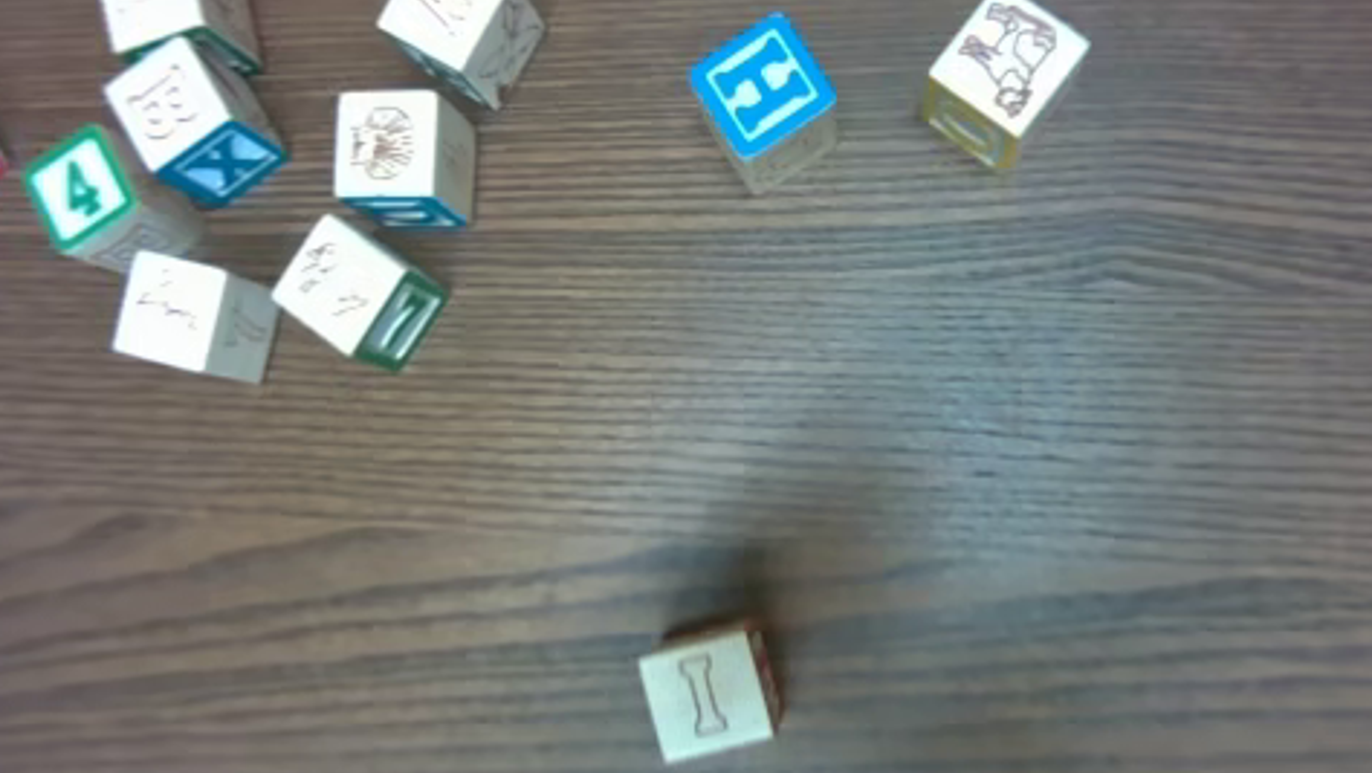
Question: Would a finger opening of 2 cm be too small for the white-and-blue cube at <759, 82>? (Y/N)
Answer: Y

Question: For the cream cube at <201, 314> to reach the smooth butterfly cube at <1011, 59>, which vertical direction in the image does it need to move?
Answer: up

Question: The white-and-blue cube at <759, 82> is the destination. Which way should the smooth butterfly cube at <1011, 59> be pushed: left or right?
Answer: left

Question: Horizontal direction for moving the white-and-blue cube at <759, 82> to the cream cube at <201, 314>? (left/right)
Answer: left

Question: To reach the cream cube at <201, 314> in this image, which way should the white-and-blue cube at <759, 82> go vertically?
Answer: down

